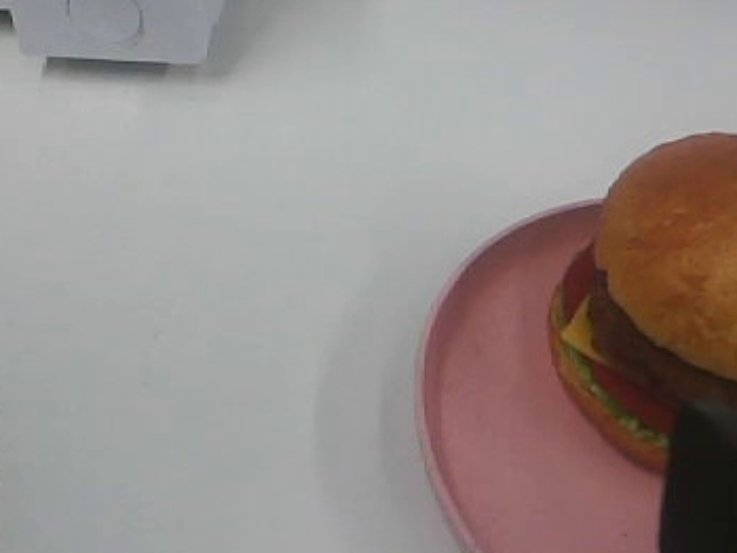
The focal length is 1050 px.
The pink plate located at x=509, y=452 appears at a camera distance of 0.385 m.
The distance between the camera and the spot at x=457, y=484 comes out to 0.375 m.
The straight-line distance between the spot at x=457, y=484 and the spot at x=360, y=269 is 0.109 m.
